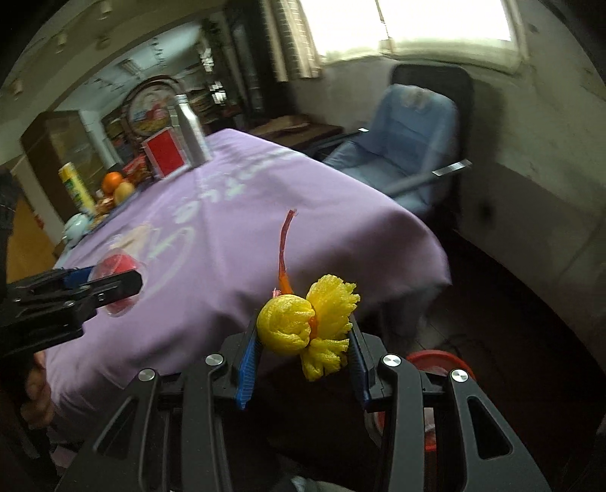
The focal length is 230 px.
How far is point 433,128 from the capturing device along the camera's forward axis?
50.8cm

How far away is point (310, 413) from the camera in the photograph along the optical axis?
28.51 inches

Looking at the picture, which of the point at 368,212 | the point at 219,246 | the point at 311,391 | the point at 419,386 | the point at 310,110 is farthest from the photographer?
the point at 310,110

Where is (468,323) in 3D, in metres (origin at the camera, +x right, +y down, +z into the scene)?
(0.697, 0.278, 0.779)

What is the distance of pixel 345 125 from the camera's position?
1285 mm

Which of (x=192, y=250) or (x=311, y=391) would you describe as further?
(x=311, y=391)

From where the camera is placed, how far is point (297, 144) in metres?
1.253

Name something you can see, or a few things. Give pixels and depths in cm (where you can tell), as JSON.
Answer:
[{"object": "yellow foam net", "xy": [309, 329]}, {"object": "red bin", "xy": [451, 363], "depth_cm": 38.0}]

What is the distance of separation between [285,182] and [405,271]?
18.8 centimetres

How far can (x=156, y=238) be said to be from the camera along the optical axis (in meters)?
0.313

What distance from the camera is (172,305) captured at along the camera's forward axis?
193 millimetres

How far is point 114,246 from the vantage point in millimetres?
365

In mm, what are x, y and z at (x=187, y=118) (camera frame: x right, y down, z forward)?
(-292, -349, 455)

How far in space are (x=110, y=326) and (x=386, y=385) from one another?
29.6 centimetres

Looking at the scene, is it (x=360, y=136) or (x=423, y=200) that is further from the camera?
(x=360, y=136)

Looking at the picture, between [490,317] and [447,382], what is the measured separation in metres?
1.052

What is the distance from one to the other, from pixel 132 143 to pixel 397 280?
88.2 centimetres

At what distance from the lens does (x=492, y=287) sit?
83.4 cm
